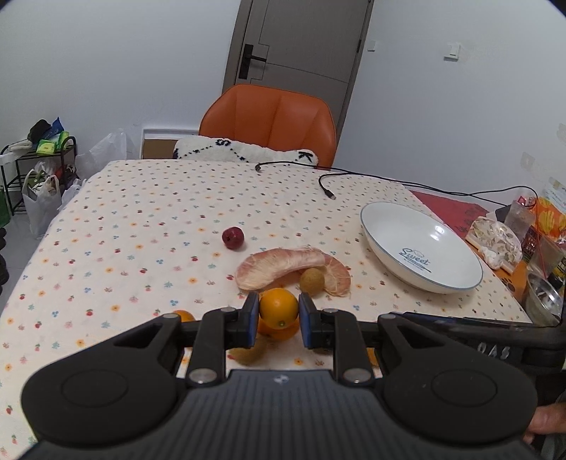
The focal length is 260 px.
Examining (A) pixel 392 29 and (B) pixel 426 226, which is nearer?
(B) pixel 426 226

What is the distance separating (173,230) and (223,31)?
1.53 m

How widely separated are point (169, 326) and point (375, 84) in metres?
1.73

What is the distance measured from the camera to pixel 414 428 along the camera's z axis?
0.125ft

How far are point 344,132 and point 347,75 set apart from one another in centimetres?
42.8

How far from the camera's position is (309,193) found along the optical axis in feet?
1.52

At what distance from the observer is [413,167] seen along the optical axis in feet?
3.79

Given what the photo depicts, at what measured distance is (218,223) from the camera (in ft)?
1.07

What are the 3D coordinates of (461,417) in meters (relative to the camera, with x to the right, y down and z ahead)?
(0.039, 0.039, 0.036)

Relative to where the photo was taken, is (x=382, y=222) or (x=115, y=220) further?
(x=382, y=222)

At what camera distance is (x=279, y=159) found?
819 mm

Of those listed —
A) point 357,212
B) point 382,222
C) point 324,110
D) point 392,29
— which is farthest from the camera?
point 392,29

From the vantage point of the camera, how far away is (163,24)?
3.468ft

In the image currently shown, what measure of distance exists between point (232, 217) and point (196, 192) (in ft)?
0.28

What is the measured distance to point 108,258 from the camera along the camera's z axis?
23.1cm

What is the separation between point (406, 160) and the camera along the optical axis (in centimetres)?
119.6

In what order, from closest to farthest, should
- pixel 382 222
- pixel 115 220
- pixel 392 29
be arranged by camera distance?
pixel 115 220, pixel 382 222, pixel 392 29

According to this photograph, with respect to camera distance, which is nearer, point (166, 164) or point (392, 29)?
point (166, 164)

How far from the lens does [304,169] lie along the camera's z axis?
57.6 centimetres

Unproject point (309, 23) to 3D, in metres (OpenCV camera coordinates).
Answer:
(0.183, -1.357, 1.267)

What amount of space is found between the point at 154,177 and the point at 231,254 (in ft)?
0.77

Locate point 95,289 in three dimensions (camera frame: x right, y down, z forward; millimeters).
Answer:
(-171, 48, 196)

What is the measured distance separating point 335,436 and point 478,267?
37.6cm
